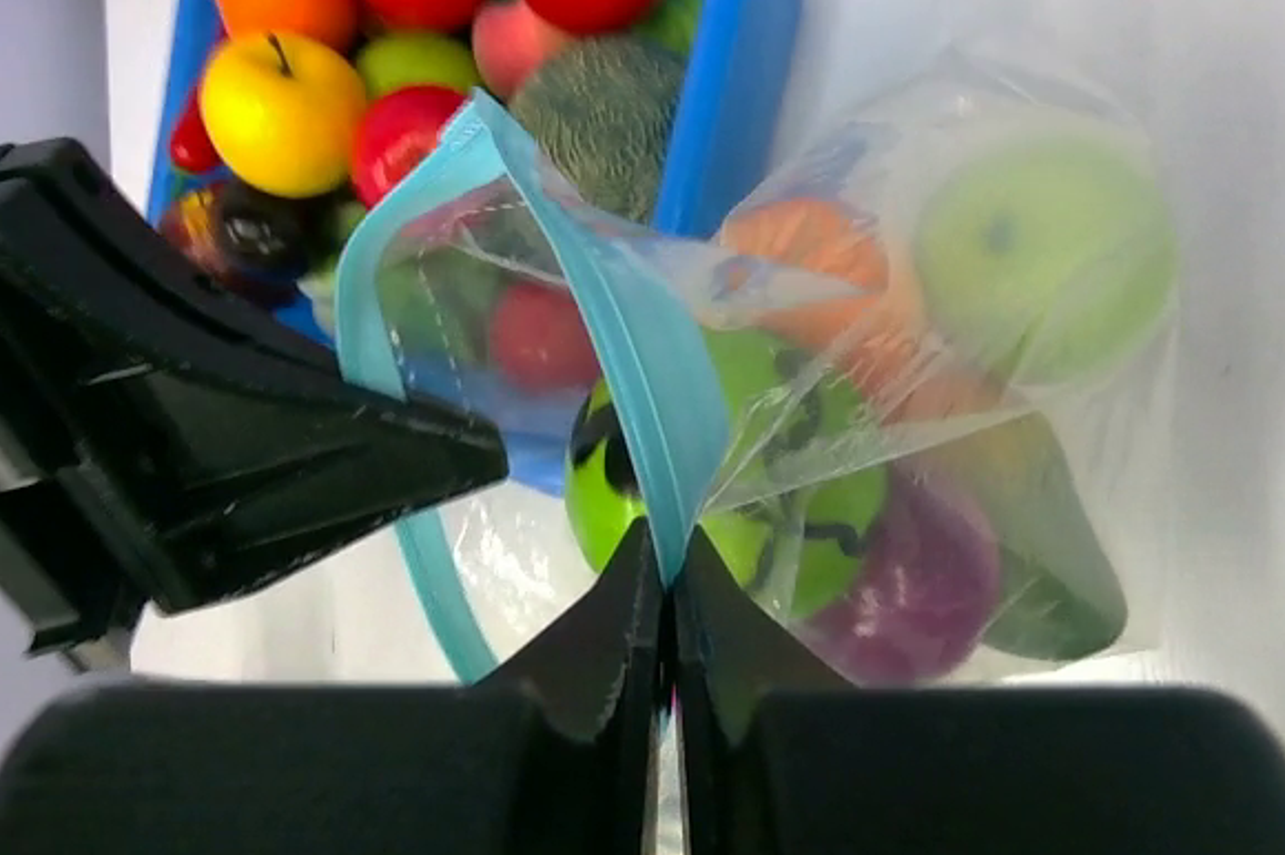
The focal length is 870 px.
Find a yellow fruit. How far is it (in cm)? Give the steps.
Position in the image: (280, 98)
Edges: (199, 90), (353, 134)
Span in pixels = sqrt((353 - 199)^2 + (134 - 90)^2) = 160 px
Actual span: about 7.6 cm
Depth = focal length * actual span / span in pixels = 870 * 7.6 / 160 = 41.3 cm
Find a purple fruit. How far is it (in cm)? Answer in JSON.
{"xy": [916, 612], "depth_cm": 25.8}
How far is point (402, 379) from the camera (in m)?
0.22
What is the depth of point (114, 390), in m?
0.18
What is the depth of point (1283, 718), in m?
0.36
